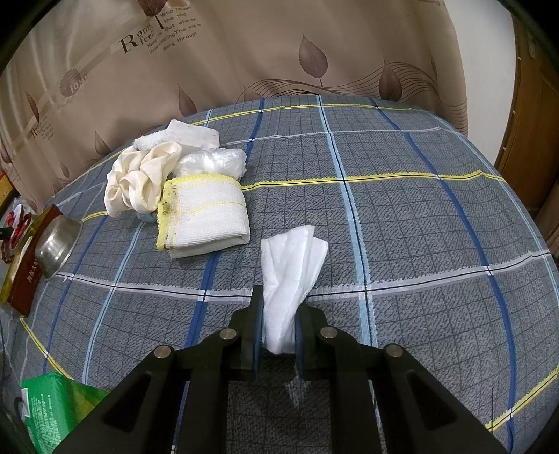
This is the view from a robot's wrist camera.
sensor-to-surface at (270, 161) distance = 22.5 cm.
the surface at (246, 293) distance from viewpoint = 13.0 cm.
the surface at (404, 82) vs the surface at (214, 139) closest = The surface at (214, 139).
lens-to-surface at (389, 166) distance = 18.8 cm.
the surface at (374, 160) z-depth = 19.9 cm.
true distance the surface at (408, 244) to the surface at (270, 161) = 16.3 cm.
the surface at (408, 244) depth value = 13.0 cm.
